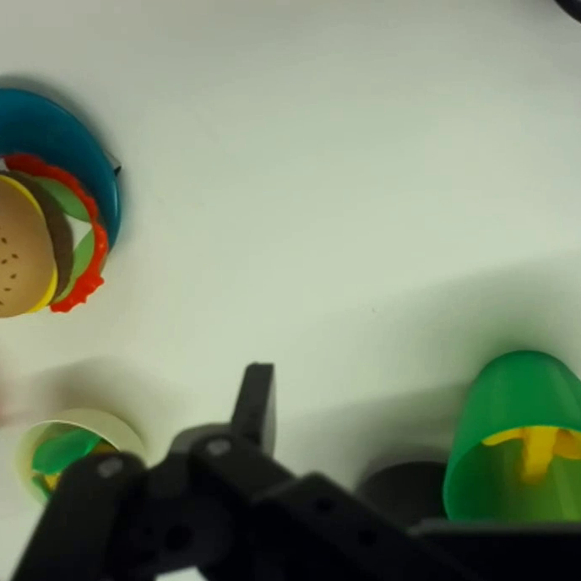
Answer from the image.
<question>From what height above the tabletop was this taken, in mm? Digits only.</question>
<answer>280</answer>
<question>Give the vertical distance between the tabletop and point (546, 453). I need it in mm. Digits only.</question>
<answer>29</answer>
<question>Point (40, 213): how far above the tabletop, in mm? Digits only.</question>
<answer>49</answer>
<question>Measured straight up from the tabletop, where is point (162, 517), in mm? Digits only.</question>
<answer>208</answer>
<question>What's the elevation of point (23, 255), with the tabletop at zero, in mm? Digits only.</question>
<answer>64</answer>
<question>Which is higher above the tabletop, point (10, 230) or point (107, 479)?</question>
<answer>point (107, 479)</answer>
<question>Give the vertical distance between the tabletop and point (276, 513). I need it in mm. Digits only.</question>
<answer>214</answer>
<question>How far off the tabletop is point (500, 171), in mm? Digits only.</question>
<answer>0</answer>
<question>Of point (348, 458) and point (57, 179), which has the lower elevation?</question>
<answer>point (348, 458)</answer>
